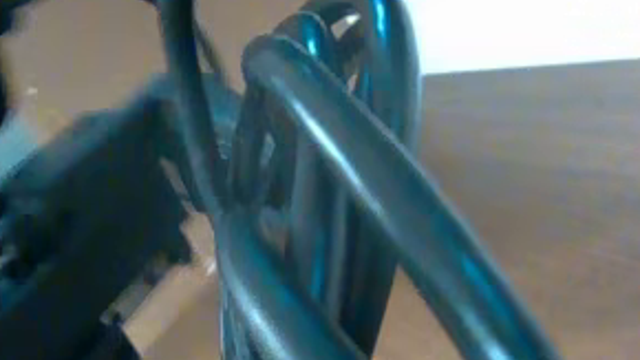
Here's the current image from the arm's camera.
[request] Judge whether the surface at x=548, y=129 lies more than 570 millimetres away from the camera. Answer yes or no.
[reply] yes
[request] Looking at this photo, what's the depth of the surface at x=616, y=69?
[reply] 74.8 centimetres
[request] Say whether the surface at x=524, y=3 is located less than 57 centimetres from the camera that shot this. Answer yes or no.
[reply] no
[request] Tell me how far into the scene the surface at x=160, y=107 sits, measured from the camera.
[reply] 22.1 centimetres
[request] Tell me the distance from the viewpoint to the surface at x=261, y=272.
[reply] 6.9 centimetres
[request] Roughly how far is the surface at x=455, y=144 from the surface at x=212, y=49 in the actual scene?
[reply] 39.8 centimetres
